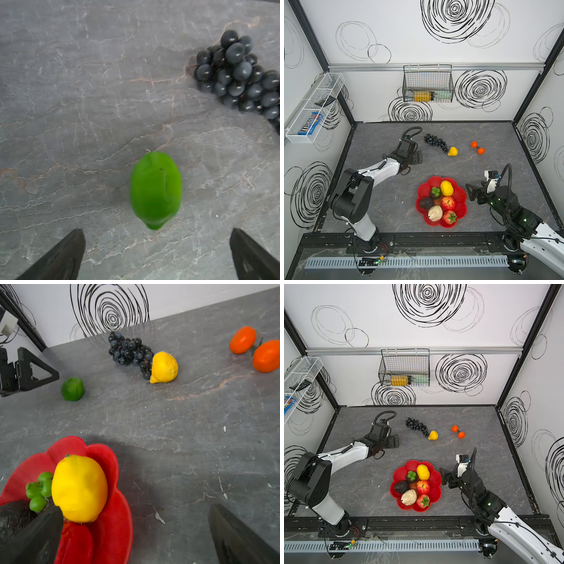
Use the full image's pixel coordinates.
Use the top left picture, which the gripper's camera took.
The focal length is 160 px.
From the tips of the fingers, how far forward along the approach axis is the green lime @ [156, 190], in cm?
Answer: approx. 4.7 cm
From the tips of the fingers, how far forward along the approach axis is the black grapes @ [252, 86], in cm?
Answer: approx. 13.5 cm
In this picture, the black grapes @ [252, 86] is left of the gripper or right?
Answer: right
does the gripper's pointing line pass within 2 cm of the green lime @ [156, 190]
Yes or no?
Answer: yes
